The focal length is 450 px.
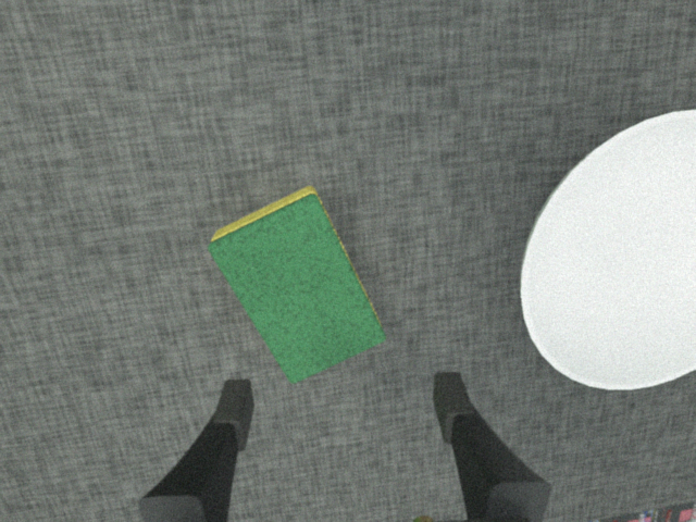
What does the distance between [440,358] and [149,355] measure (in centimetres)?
16.6

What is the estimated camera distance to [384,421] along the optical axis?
279mm

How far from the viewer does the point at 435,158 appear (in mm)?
228

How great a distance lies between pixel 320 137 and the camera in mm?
218

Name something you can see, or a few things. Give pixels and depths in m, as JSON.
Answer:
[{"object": "bowl", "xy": [619, 260], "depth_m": 0.257}, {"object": "sponge", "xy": [297, 285], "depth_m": 0.214}]

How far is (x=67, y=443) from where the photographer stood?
0.838ft

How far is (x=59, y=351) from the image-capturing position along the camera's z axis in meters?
0.237

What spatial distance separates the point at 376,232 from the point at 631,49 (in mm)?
155

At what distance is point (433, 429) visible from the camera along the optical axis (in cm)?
28.6

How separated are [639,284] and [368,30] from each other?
211 millimetres

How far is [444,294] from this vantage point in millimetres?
255

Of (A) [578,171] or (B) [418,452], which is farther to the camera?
(B) [418,452]

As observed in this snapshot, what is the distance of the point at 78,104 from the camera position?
0.200 m

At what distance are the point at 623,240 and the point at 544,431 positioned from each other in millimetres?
135

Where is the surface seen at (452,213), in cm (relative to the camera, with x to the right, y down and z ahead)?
(5.6, -2.5, 23.9)

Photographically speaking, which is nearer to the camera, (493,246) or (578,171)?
(578,171)

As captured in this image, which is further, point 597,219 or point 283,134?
point 597,219

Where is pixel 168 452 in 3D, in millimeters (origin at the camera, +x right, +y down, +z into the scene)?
(-107, 114, 266)
